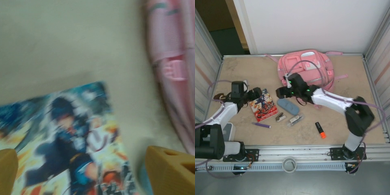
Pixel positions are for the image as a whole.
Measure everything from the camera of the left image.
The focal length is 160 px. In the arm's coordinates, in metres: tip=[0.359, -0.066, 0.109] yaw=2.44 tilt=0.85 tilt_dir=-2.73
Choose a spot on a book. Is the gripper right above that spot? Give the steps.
Book: at (60, 134)
Where the gripper would land: (47, 151)
Gap right in the picture ≈ 0.013 m
Gap up in the picture ≈ 0.016 m
Picture right, in the arm's axes = (cos(yaw), sin(yaw)) = (cos(2.44), sin(2.44)) = (-0.764, 0.645)
Picture up, in the arm's axes = (-sin(yaw), cos(yaw)) = (-0.645, -0.764)
Move = gap right × picture right + gap up × picture up = 0.013 × (-0.764, 0.645) + 0.016 × (-0.645, -0.764) = (-0.020, -0.004) m
New position = tip + move = (0.359, -0.066) + (-0.020, -0.004) = (0.339, -0.070) m
Length of the move = √((-0.020)² + (-0.004)²) = 0.02040 m
Lined up (within 0.02 m)? 0.02040 ≥ 0.02, so no
